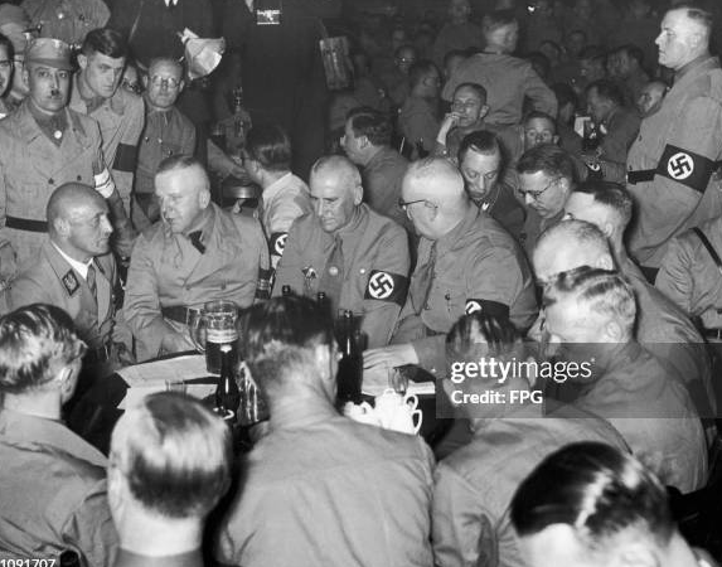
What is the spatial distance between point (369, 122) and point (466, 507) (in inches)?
156

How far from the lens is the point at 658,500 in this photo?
1474 mm

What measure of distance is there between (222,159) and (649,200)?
338 cm

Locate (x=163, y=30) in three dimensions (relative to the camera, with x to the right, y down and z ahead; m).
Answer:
(-1.50, -1.92, 6.81)

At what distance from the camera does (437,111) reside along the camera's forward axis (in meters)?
8.32

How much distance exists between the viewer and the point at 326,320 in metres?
2.32

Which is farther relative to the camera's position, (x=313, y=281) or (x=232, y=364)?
(x=313, y=281)

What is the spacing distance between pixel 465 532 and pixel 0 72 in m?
4.68

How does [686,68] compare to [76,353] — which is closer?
[76,353]

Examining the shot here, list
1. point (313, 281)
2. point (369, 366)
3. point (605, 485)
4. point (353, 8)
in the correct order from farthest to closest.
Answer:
point (353, 8) > point (313, 281) > point (369, 366) > point (605, 485)

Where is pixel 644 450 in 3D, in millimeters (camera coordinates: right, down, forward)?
(831, 490, 2622)

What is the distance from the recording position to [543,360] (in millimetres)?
3351

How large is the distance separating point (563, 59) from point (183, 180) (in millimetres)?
7431

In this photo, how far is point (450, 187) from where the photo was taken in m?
3.96

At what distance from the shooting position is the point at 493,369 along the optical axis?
235 centimetres

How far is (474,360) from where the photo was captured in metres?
2.42

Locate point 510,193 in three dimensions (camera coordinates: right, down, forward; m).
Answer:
(0.91, -0.55, 5.42)

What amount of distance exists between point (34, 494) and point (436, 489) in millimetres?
937

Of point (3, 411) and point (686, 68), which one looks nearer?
point (3, 411)

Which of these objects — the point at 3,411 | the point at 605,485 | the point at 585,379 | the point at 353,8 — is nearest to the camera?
the point at 605,485

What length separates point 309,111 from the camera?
703 centimetres

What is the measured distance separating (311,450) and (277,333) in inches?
13.4

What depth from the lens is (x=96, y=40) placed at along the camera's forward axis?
549 cm
